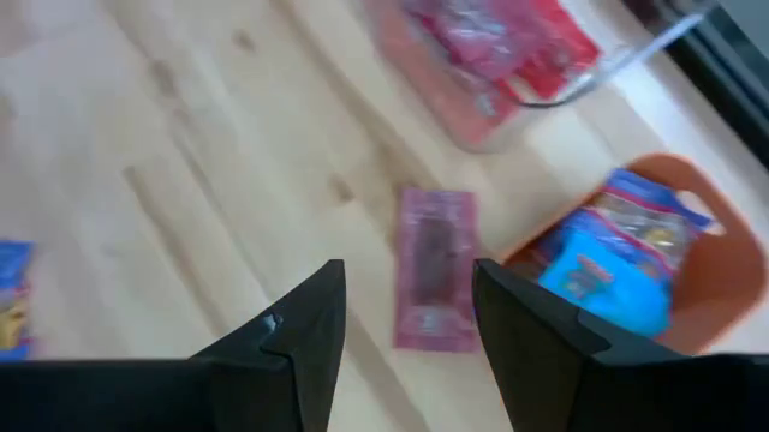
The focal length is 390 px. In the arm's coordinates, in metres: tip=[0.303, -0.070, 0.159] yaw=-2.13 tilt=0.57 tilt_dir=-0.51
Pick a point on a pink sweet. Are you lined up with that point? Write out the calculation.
Pink sweet: pixel (435, 282)
Spot straight below the gripper: (406, 290)
Gap right in the picture ≈ 0.021 m
Gap up in the picture ≈ 0.005 m
Picture right, in the arm's axes = (cos(yaw), sin(yaw)) = (cos(-2.13), sin(-2.13)) = (-0.531, -0.848)
Picture up, in the arm's axes = (-sin(yaw), cos(yaw)) = (0.848, -0.531)
Move = gap right × picture right + gap up × picture up = 0.021 × (-0.531, -0.848) + 0.005 × (0.848, -0.531) = (-0.007, -0.020) m
Goal = tip + move = (0.303, -0.070) + (-0.007, -0.020) = (0.296, -0.090) m
Distance to move = √((-0.007)² + (-0.020)²) = 0.021 m
Lined up (within 0.02 m)? 0.021 ≥ 0.02, so no
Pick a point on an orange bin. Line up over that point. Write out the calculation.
Orange bin: pixel (678, 289)
Spot straight below the gripper: (406, 290)
Gap right in the picture ≈ 0.183 m
Gap up in the picture ≈ -0.001 m
Picture right, in the arm's axes = (cos(yaw), sin(yaw)) = (cos(-2.13), sin(-2.13)) = (-0.531, -0.848)
Picture up, in the arm's axes = (-sin(yaw), cos(yaw)) = (0.848, -0.531)
Move = gap right × picture right + gap up × picture up = 0.183 × (-0.531, -0.848) + (-0.001) × (0.848, -0.531) = (-0.098, -0.155) m
Goal = tip + move = (0.303, -0.070) + (-0.098, -0.155) = (0.205, -0.225) m
Distance to move = √((-0.098)² + (-0.155)²) = 0.183 m
Lined up to begin with (within 0.02 m)? 0.183 ≥ 0.02, so no
